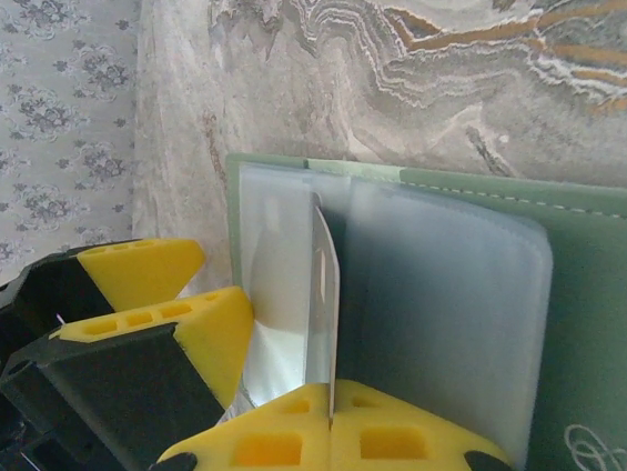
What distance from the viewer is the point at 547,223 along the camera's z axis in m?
0.069

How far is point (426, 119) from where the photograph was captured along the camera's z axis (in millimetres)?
95

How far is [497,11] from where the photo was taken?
7.8cm

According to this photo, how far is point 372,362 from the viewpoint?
11.2cm

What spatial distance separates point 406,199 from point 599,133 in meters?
0.041

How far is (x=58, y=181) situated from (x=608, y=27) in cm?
61.9

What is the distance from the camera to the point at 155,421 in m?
0.133

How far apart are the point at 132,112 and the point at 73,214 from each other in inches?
6.17

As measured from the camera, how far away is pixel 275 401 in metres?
0.081

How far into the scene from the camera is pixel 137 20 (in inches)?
20.96

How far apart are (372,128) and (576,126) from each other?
54 millimetres

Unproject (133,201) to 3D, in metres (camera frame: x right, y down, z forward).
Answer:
(-0.221, -0.042, 0.539)

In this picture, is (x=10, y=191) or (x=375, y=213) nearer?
(x=375, y=213)

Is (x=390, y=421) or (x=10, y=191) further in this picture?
(x=10, y=191)

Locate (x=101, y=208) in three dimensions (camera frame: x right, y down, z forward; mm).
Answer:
(-288, -37, 594)

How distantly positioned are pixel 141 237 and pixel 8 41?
0.259m

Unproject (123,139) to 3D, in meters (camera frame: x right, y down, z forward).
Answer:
(-0.249, -0.126, 0.576)

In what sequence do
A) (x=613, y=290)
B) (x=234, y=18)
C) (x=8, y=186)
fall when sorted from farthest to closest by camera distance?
(x=8, y=186)
(x=234, y=18)
(x=613, y=290)

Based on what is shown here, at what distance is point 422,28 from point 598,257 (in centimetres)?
6.2

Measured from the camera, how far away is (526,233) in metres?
0.071

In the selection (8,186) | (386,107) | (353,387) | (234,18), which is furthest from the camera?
(8,186)

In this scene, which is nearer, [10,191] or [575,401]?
[575,401]

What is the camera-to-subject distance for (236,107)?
0.204m
